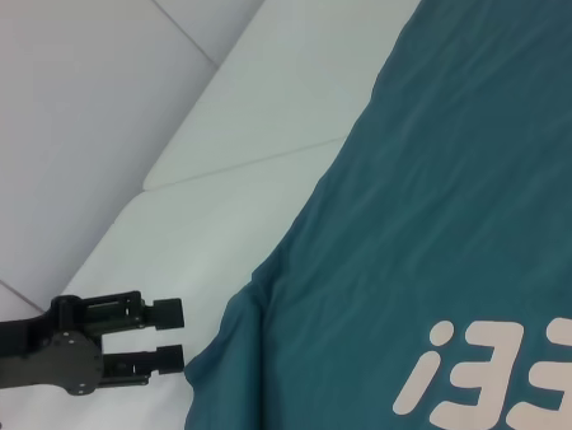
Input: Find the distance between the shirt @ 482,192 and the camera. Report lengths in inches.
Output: The shirt @ 482,192 sits about 16.7 in away.
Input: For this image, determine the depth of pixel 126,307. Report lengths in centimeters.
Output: Pixel 126,307 sits about 48.1 cm away.
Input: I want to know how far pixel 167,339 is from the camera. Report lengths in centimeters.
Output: I'd estimate 58.5 cm.
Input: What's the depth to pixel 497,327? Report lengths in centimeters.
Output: It's roughly 34.8 cm from the lens.
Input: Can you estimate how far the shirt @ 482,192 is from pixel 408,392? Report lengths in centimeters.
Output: Estimated: 12.5 cm.
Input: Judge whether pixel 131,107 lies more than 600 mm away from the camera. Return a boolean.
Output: True
